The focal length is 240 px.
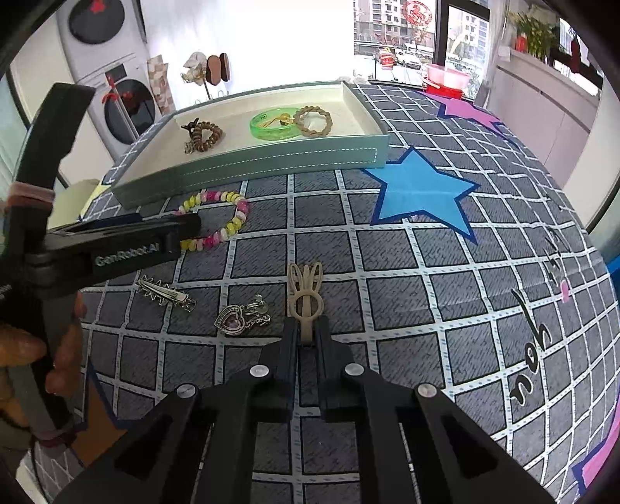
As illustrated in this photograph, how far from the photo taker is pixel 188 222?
0.155m

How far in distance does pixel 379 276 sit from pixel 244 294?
0.085 metres

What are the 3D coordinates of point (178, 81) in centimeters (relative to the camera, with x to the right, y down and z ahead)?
(-99.7, -146.4, 127.8)

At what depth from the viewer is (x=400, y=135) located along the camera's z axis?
0.241m

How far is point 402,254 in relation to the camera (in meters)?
0.151

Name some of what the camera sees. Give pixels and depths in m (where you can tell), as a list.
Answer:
- beige rabbit-shaped hair clip [306,289]: 0.140 m
- silver toothed hair clip [165,294]: 0.146 m
- heart pendant [238,319]: 0.135 m
- blue paper star [421,192]: 0.183 m
- bracelet [217,225]

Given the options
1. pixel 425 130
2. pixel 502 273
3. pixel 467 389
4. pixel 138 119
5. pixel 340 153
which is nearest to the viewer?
pixel 467 389

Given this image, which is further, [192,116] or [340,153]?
[192,116]

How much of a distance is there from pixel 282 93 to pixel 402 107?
188 mm

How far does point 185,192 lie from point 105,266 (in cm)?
15.2

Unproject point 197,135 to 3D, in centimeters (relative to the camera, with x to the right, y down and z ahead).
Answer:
(-13.5, -16.5, 24.9)

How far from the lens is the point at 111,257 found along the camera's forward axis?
0.278ft

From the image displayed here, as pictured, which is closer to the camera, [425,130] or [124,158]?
[425,130]

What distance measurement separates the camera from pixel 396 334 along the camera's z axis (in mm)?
123

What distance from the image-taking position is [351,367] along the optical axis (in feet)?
0.245

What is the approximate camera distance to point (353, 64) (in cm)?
126.0

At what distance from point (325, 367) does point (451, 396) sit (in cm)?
8.6

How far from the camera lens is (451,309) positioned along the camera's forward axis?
0.126 metres
